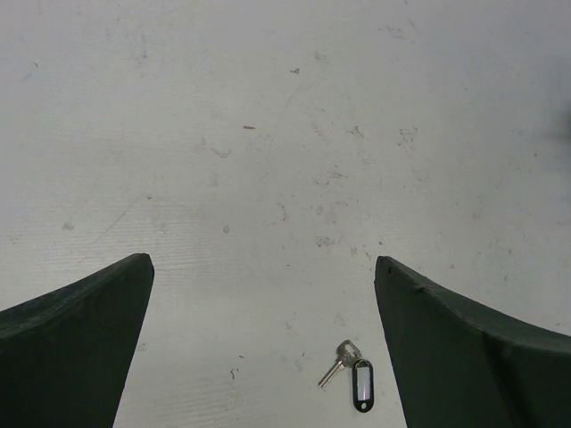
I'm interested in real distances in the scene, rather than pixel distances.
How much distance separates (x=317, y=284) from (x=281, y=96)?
0.203 metres

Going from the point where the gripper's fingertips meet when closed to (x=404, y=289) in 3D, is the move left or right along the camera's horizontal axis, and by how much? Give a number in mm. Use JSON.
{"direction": "right", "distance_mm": 45}

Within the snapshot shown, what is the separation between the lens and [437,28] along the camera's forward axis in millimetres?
521

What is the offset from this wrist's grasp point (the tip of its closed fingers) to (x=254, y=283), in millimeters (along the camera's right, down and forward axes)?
(-20, 47, 215)

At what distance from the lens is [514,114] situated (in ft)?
1.740

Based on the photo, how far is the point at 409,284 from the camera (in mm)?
111

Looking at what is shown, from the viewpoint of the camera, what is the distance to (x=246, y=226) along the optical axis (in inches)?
14.71

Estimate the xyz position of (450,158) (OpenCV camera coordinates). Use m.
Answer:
(0.201, -0.068, 0.476)

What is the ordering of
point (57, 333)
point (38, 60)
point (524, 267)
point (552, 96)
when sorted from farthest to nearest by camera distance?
point (552, 96) → point (524, 267) → point (38, 60) → point (57, 333)

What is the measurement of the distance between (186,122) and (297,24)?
18.4 centimetres

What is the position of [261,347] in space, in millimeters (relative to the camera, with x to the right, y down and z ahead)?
(-22, 123, 352)

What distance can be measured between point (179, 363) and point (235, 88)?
0.895 ft

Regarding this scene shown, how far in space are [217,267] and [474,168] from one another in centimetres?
34.1

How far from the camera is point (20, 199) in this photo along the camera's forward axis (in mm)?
315

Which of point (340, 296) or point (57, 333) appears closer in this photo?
point (57, 333)

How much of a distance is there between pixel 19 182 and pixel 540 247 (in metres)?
0.577

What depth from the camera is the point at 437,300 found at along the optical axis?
0.096m

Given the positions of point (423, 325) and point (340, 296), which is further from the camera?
point (340, 296)

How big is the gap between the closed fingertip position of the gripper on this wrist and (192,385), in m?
0.230

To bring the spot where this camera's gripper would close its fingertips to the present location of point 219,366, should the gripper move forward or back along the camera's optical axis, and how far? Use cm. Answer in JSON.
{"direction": "forward", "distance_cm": 18.8}

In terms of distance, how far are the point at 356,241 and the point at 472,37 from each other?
355 mm

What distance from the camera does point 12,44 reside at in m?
0.340

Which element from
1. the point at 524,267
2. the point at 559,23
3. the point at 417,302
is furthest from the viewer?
the point at 559,23

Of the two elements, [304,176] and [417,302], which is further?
[304,176]

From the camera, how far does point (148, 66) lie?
37.8 centimetres

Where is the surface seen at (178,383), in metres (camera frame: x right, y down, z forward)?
(-0.091, 0.145, 0.323)

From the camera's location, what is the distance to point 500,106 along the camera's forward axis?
52.5 cm
